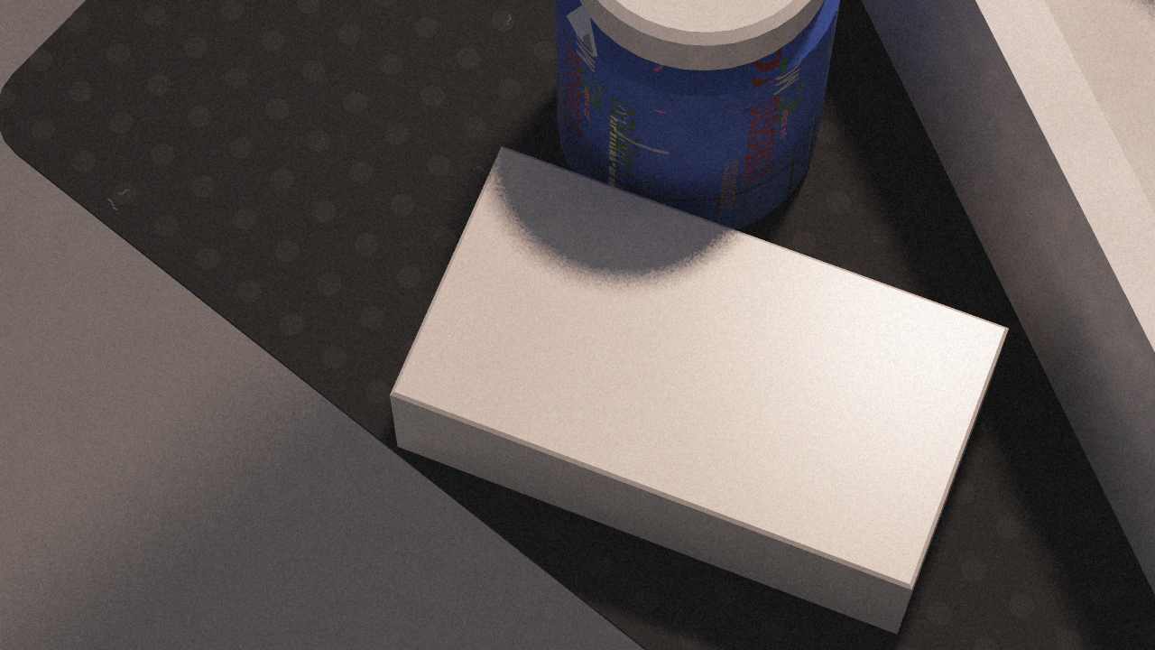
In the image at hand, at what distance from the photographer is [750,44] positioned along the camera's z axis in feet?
2.075

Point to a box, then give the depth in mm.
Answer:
(697, 387), 668 mm

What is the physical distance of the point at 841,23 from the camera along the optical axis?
29.10 inches

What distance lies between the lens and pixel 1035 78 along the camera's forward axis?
650 millimetres

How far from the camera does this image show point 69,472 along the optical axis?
1640 millimetres

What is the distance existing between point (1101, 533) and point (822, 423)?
0.241 ft

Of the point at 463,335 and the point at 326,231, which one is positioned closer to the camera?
the point at 463,335

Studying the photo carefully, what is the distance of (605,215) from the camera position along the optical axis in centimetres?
68.3

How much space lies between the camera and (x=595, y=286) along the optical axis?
2.220 feet

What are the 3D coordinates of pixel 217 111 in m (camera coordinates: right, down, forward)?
(-0.084, -0.050, 0.730)

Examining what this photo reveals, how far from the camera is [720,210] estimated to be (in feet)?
2.294

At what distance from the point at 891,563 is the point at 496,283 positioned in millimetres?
105

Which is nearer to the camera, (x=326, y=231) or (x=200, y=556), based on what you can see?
(x=326, y=231)

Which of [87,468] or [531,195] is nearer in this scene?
[531,195]

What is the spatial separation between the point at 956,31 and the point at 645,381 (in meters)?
0.102

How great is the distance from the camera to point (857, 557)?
65.3 centimetres

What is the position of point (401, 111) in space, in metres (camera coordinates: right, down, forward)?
(-0.041, -0.050, 0.730)

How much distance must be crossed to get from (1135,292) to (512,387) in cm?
13.4
